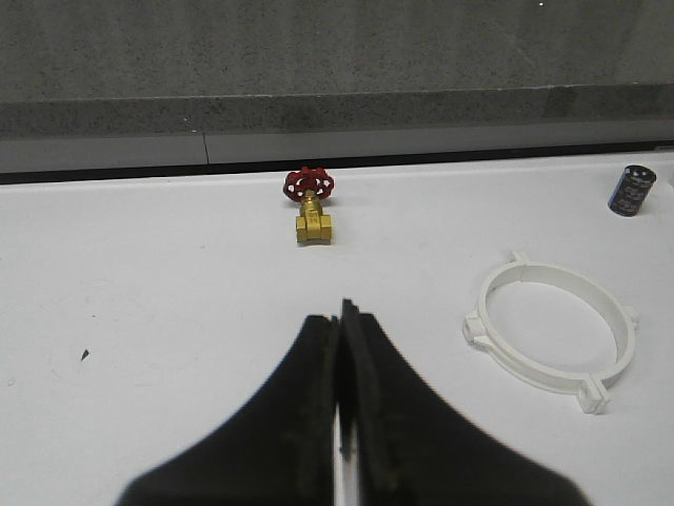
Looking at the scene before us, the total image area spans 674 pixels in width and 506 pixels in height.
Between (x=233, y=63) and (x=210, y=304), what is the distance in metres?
0.275

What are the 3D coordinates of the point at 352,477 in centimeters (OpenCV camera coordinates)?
(0.3, 4.9, 10.3)

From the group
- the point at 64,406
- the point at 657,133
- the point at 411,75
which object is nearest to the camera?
the point at 64,406

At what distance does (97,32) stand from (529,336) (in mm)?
568

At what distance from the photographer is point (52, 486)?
0.329m

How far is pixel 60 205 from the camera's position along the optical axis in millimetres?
533

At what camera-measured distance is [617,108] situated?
578 millimetres

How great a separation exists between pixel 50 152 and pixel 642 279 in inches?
23.49

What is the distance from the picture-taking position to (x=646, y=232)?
521mm

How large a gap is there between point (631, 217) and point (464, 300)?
223mm

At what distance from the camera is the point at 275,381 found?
0.292 feet

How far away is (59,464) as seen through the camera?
0.339m

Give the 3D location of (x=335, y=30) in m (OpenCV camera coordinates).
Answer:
(-0.003, -0.242, 0.629)

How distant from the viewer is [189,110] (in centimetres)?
51.7

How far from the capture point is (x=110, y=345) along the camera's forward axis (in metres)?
0.408

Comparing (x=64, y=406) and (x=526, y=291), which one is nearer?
(x=64, y=406)

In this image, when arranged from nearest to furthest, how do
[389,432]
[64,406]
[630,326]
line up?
[389,432]
[64,406]
[630,326]

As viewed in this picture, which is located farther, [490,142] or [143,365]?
[490,142]

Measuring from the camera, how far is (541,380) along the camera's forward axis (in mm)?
388

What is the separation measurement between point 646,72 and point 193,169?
50.9 centimetres

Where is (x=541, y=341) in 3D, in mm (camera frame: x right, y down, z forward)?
(166, 91, 423)

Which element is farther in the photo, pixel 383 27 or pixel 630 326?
pixel 383 27

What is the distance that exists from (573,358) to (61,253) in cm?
45.4
